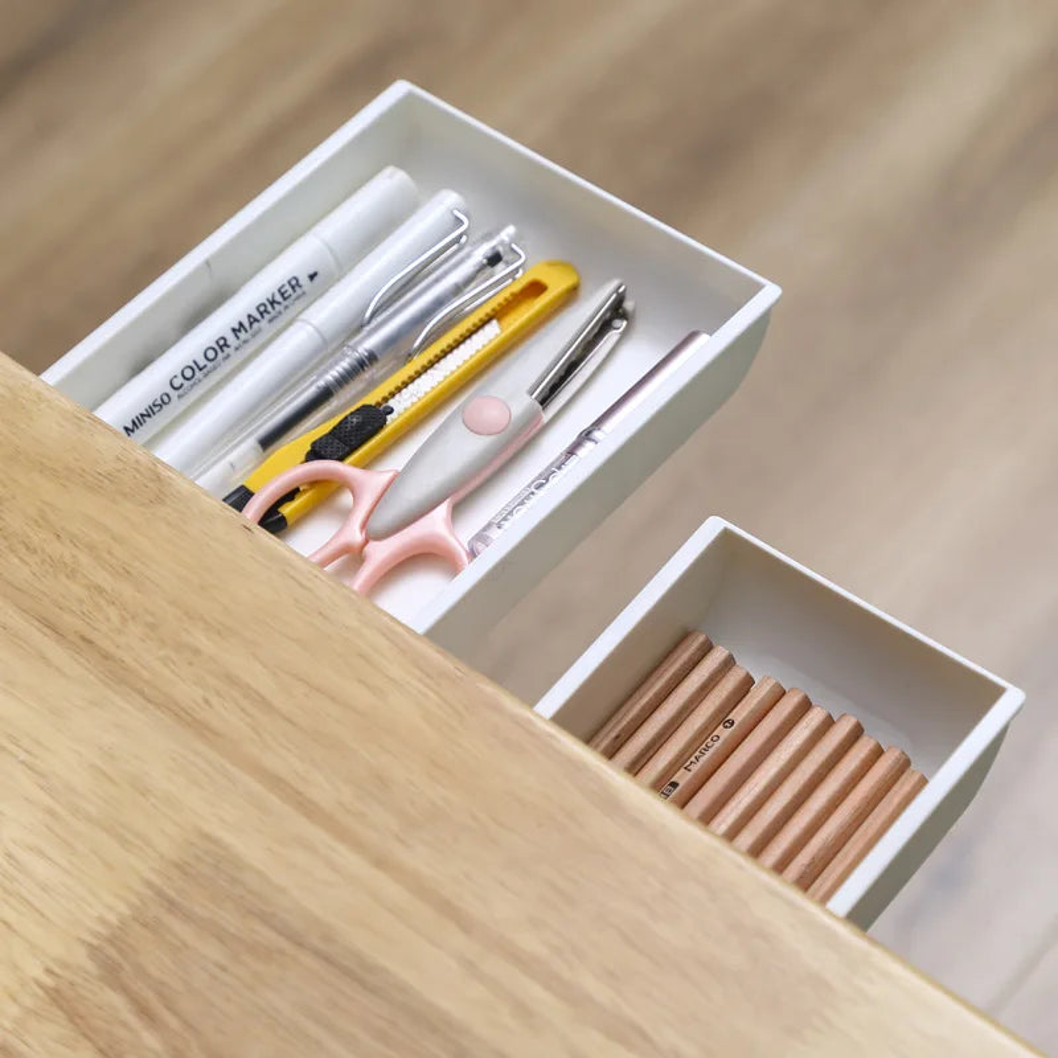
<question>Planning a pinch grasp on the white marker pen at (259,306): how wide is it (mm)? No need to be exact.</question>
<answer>15</answer>
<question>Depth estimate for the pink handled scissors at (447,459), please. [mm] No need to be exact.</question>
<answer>588</answer>
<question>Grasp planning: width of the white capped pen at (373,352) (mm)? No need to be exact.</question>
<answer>12</answer>
